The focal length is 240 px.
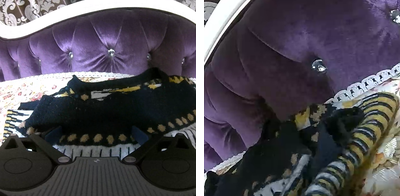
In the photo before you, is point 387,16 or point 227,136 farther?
point 227,136

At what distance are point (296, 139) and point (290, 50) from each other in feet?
0.338

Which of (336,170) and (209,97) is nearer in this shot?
(336,170)

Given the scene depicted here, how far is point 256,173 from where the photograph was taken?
19.8cm

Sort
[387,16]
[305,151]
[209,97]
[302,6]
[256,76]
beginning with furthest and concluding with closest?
[209,97]
[256,76]
[302,6]
[387,16]
[305,151]

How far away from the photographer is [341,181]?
0.377 feet

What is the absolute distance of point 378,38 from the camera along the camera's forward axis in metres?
0.215

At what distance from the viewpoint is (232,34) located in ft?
0.972

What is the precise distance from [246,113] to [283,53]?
110mm

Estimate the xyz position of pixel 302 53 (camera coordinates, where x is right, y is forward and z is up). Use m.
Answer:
(0.000, 0.254, 0.048)

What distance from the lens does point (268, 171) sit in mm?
185

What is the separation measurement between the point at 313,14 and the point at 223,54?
0.143 m

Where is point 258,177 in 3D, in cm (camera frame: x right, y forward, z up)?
(-3.7, 19.0, -6.5)

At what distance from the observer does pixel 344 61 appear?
0.238 meters

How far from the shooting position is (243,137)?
0.351m

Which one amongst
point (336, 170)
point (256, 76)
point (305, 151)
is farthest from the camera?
point (256, 76)

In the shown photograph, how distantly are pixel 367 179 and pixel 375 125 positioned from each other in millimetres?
38

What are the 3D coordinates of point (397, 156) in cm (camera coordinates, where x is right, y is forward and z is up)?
(5.7, 13.2, -3.3)

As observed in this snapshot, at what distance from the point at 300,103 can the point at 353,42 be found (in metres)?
0.095

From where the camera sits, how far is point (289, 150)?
0.622ft

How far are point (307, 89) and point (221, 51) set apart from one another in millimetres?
136

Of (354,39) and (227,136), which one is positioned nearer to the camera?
(354,39)

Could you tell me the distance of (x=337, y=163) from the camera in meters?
0.120
